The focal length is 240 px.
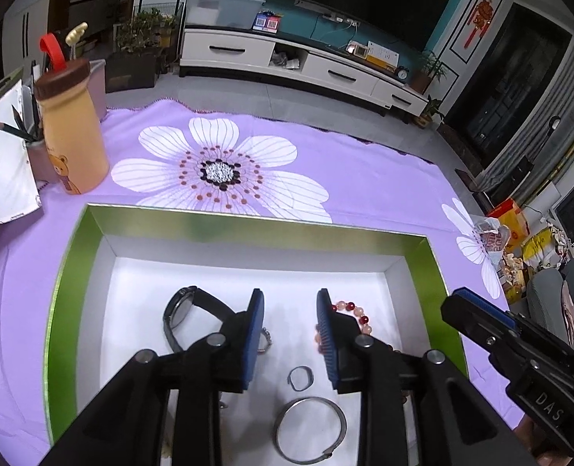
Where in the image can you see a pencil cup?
(39, 157)

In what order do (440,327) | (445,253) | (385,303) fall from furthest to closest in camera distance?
(445,253), (385,303), (440,327)

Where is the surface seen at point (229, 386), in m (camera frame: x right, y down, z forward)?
(-0.019, 0.050, 0.065)

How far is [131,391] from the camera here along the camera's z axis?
5.1cm

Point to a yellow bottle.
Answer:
[74, 143]

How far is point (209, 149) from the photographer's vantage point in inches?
11.27

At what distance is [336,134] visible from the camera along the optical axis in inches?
15.79

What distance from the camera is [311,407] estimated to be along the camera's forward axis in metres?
0.152

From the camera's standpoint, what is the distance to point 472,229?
0.384 m

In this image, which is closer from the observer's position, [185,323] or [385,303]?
[185,323]

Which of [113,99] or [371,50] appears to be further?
[371,50]

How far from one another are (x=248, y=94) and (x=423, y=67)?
5.517 feet

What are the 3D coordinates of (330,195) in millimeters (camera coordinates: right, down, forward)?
(55, -48, 299)

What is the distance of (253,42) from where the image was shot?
117.1cm

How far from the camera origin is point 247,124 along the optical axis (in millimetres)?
340

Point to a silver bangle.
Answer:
(310,429)

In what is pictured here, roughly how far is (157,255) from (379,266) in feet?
0.684

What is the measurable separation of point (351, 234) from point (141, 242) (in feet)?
0.523

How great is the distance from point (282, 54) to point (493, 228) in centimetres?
164.9

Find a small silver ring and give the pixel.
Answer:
[300, 378]

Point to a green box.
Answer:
[74, 260]

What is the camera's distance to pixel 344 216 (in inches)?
11.20

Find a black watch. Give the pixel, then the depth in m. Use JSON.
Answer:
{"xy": [187, 315], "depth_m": 0.169}
